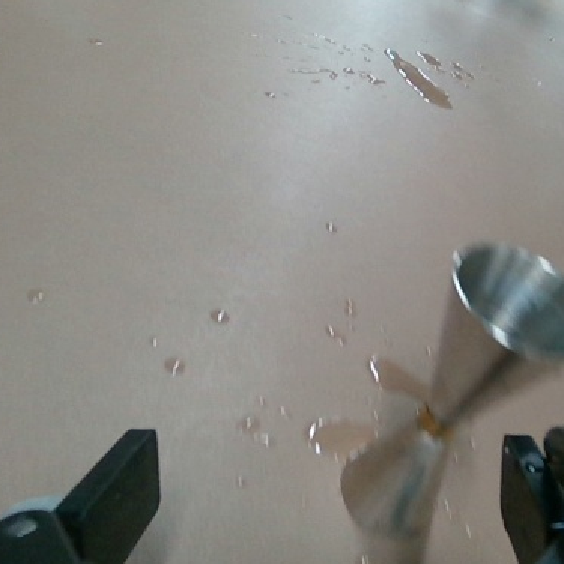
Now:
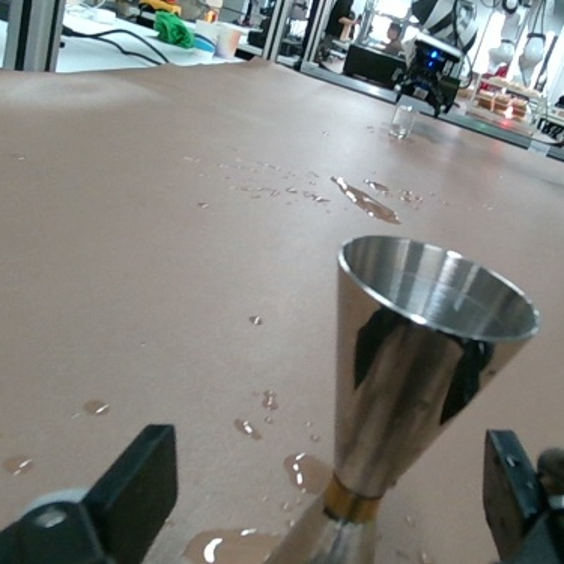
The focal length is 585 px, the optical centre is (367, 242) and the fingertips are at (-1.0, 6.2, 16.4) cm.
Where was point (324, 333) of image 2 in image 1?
[390, 239]
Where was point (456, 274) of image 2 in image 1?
[542, 283]
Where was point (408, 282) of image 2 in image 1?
[499, 279]
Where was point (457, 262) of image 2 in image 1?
[544, 273]
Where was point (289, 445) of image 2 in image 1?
[369, 347]
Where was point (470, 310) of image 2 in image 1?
[547, 313]
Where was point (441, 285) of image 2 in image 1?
[528, 289]
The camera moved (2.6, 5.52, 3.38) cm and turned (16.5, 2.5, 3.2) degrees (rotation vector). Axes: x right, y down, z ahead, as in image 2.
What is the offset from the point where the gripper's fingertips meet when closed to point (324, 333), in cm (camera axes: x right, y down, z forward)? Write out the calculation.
Match in image 1: (390, 239)
Lens distortion: small
Corrected for the turn = (390, 239) rotated by (-16.5, -2.5, -3.2) degrees = (369, 411)
Disparity in y = 411 - 333 = 78 px
Pixels from centre = 411 - 242 = 169 px
Depth = (focal length · move down - pixels from centre · move ahead) / disparity = (585 · 5.52 - 169 · 3.38) / 78 = (3229.2 - 571.22) / 78 = 2657.98 / 78 = 34.1 cm
Right of the camera = (x - centre x) · depth / focal length = (324 - 367) · 34.1 / 585 = -2.5 cm
Down from the camera = (y - centre y) · depth / focal length = (333 - 242) · 34.1 / 585 = 5.3 cm
Offset = (right, down, depth) - fingertips = (-2.5, 5.3, 34.1) - (-1.0, 6.2, 16.4) = (-1.5, -0.9, 17.7) cm
Would the fingertips close on that exact spot? no
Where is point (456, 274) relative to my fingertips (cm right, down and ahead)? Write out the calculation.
Match in image 1: (542, 283)
Lens distortion: small
Corrected for the turn = (542, 283) rotated by (-16.5, -2.5, -3.2) degrees = (531, 449)
Disparity in y = 449 - 274 = 175 px
Pixels from centre = 449 - 242 = 207 px
Depth = (focal length · move down - pixels from centre · move ahead) / disparity = (585 · 5.52 - 207 · 3.38) / 175 = (3229.2 - 699.66) / 175 = 2529.54 / 175 = 14.5 cm
Right of the camera = (x - centre x) · depth / focal length = (456 - 367) · 14.5 / 585 = 2.2 cm
Down from the camera = (y - centre y) · depth / focal length = (274 - 242) · 14.5 / 585 = 0.8 cm
Offset = (right, down, depth) - fingertips = (2.2, 0.8, 14.5) - (-1.0, 6.2, 16.4) = (3.2, -5.4, -1.9) cm
Would the fingertips close on that exact spot? no
